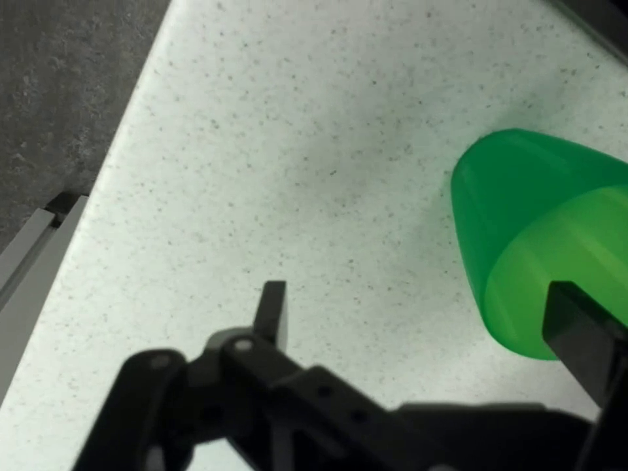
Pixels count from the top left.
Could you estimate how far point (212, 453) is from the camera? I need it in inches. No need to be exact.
13 in
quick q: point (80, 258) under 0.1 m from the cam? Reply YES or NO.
NO
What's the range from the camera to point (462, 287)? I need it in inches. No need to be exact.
10 in
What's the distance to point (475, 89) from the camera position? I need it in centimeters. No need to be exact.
20 cm
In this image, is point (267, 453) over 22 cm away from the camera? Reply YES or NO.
NO
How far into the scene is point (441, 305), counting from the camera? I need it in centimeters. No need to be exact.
27 cm
